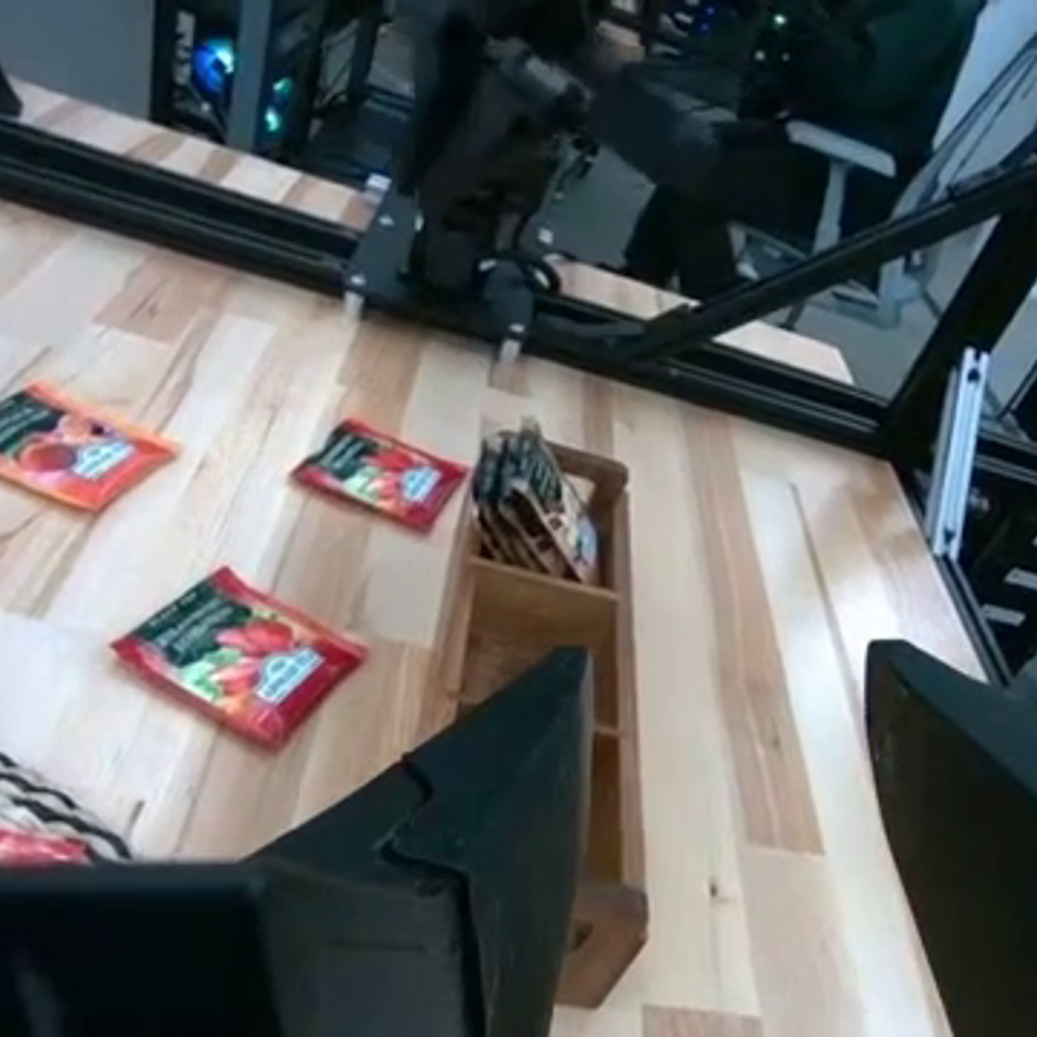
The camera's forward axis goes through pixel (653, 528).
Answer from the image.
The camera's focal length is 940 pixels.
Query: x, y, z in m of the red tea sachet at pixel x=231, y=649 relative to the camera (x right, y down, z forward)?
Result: (-0.169, 0.049, 0.374)
